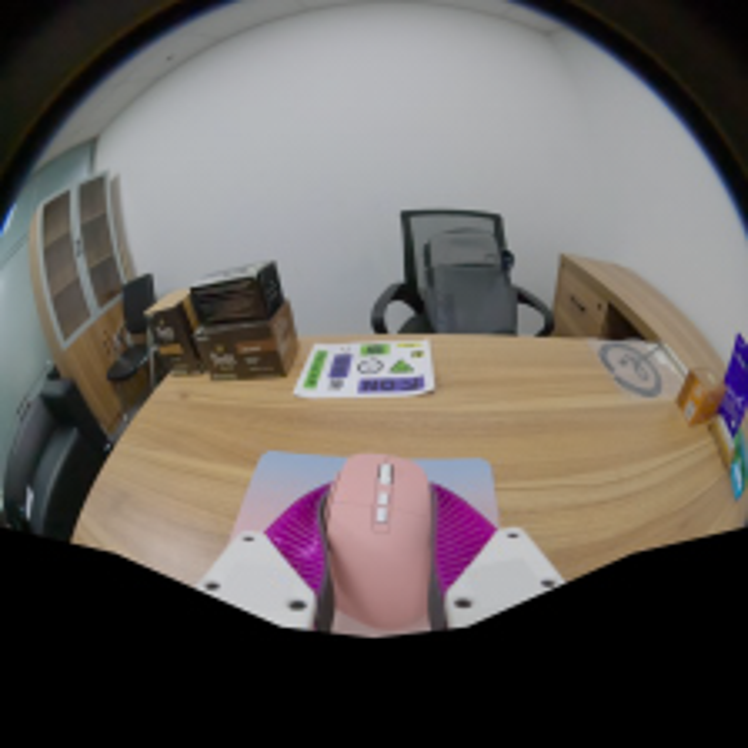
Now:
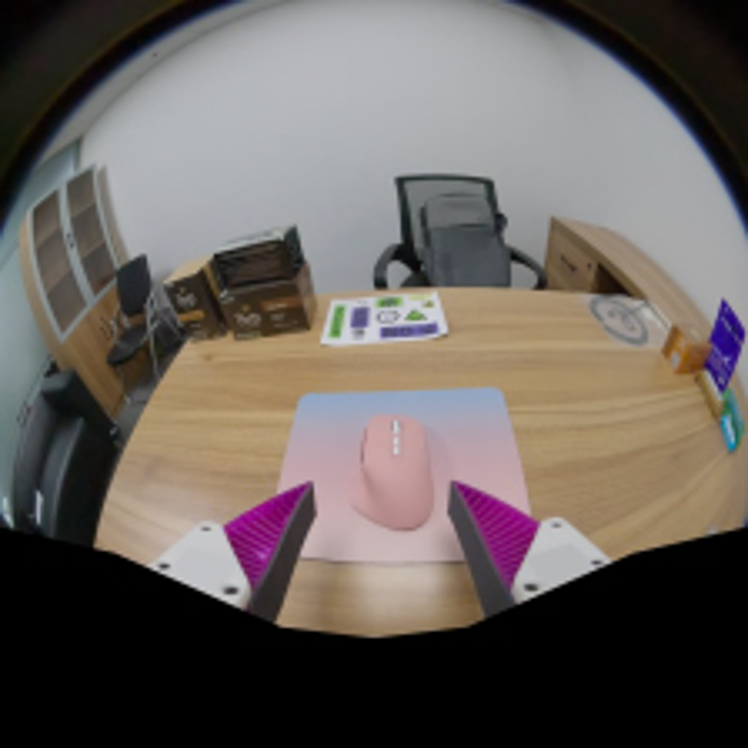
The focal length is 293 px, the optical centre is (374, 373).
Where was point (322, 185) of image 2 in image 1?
[328, 217]
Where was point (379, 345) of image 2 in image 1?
[355, 400]
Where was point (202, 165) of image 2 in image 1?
[210, 188]
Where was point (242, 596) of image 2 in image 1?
on the gripper
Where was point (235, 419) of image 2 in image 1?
[196, 468]
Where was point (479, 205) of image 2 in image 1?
[485, 242]
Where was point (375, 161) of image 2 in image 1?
[382, 195]
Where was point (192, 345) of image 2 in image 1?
[172, 379]
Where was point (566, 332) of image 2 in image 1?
[571, 387]
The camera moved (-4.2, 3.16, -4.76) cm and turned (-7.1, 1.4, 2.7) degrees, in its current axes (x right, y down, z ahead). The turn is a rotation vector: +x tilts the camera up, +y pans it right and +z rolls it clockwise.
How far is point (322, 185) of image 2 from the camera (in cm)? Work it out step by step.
Match in image 1: (328, 217)
Lens distortion: too large to triangulate
Depth by eye ≈ 131.5 cm
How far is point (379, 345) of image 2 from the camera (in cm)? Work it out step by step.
Match in image 1: (355, 400)
Lens distortion: small
With the camera's turn undone = (355, 400) rotated by (7.1, -1.4, -2.7) degrees = (348, 365)
Parallax in x = 348 - 379 = -31 px
Pixels from centre = 348 - 374 = -26 px
Depth = (focal length · move right - pixels from centre · move ahead) / parallax = (293 · (-4.2) - (-26) · (-4.76)) / (-31) = (-1230.6 - 123.76) / (-31) = -1354.36 / (-31) = 43.7 cm
